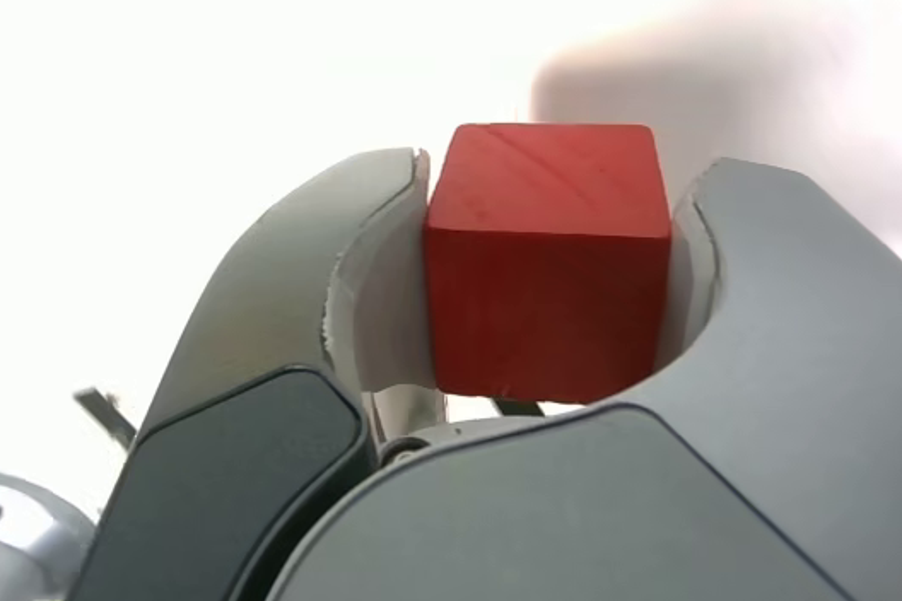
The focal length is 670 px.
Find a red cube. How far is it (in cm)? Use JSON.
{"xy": [525, 297], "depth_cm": 11.2}
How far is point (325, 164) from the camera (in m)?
0.22
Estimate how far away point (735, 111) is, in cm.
19.1
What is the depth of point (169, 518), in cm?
6.2
